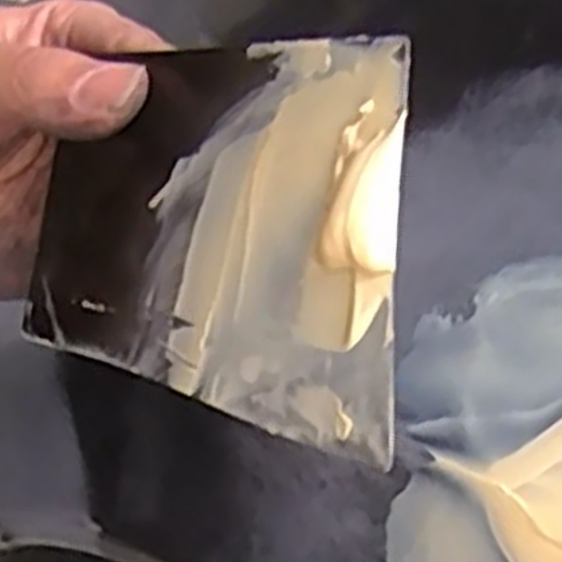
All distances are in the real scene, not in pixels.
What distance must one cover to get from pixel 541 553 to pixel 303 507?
0.265 feet

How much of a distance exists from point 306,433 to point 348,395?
0.046 feet

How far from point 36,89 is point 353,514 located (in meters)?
0.145

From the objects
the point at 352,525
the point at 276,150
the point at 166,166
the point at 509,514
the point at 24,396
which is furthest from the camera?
the point at 24,396

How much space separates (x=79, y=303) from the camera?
247 millimetres

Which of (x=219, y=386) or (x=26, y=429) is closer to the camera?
(x=219, y=386)

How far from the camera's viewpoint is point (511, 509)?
0.242 metres

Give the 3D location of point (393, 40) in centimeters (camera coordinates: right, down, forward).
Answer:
(1.9, -4.1, 16.8)

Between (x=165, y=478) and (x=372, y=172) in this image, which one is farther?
(x=165, y=478)

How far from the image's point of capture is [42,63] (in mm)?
224

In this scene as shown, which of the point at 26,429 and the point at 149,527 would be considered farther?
the point at 26,429

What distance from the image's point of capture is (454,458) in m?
0.253

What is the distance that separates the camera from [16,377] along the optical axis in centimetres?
44.6

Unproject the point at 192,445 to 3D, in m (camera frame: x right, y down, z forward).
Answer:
(-0.030, 0.055, 0.335)

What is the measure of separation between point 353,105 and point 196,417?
176mm

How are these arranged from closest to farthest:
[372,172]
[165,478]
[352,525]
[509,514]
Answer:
1. [372,172]
2. [509,514]
3. [352,525]
4. [165,478]

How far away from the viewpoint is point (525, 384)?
24.4 cm

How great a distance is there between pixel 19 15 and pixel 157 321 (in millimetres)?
99

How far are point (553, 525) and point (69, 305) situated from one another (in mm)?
128

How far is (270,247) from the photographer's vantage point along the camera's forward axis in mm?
195

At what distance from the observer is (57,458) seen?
0.415 m

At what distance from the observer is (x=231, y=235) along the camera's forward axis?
203 mm

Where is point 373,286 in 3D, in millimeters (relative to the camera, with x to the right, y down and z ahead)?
(16, 1, 175)
